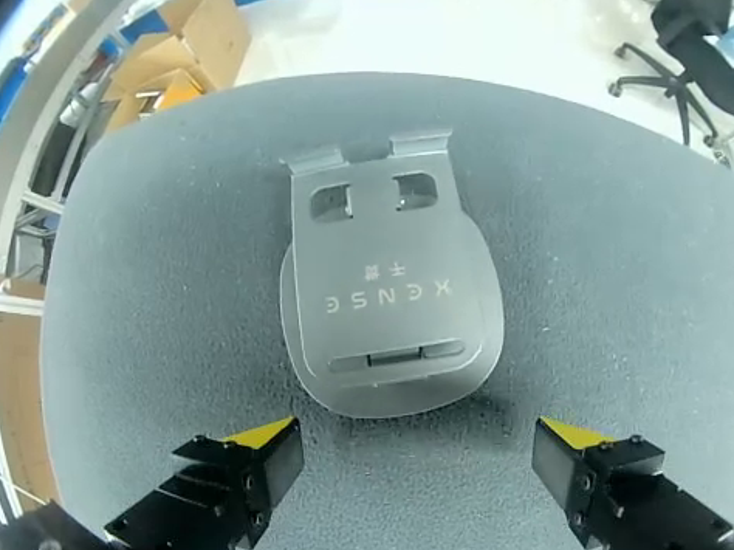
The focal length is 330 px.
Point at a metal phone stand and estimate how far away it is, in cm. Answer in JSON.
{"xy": [391, 293], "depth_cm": 10.4}
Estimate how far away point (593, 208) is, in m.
0.133
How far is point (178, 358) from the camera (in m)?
0.122
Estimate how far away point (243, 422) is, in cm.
12.0
